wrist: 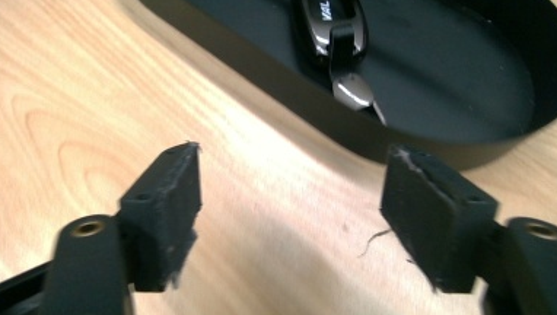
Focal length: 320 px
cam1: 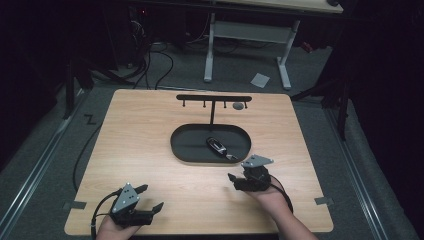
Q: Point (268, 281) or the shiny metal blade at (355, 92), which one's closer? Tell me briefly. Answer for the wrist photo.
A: Point (268, 281) is the nearer one.
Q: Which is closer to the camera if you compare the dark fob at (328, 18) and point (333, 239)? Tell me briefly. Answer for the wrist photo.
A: Point (333, 239), by the look of it.
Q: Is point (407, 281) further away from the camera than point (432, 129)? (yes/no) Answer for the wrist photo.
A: no
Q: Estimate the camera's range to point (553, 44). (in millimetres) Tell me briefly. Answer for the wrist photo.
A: Close to 178 millimeters.
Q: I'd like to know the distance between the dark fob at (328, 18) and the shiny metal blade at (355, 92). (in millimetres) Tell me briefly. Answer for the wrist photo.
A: 52 millimeters or so.
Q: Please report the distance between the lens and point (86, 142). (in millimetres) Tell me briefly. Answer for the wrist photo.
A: Approximately 153 millimeters.
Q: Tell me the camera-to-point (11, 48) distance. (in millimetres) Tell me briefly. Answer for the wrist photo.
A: 179 millimeters.
